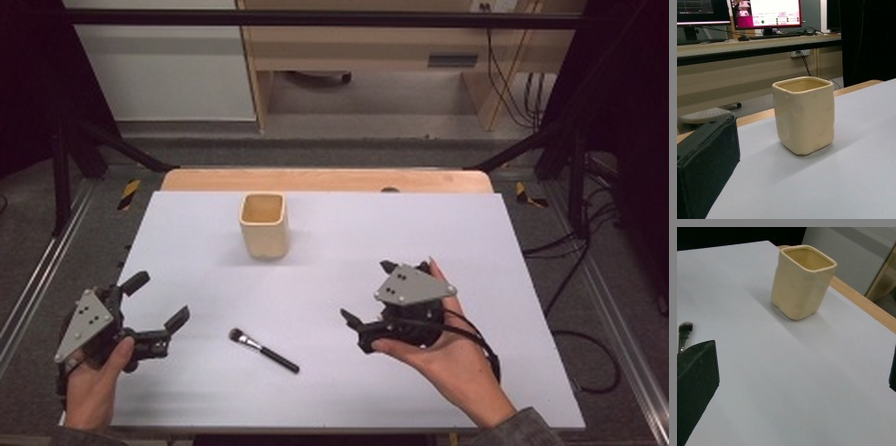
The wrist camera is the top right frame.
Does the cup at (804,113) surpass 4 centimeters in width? yes
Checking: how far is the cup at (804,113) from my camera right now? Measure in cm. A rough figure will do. 28 centimeters
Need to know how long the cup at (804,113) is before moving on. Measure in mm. 137 millimeters
